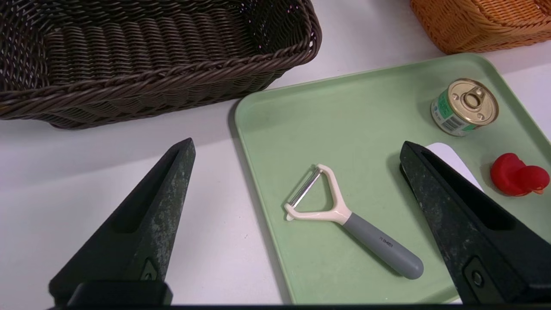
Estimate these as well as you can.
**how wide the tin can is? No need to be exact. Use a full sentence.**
The span of the tin can from edge to edge is 7 centimeters.

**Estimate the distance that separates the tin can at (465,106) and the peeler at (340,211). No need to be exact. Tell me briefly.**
The tin can and the peeler are 20 centimeters apart.

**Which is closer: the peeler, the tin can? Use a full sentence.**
From the camera's viewpoint, the closer of the peeler and the tin can is the peeler.

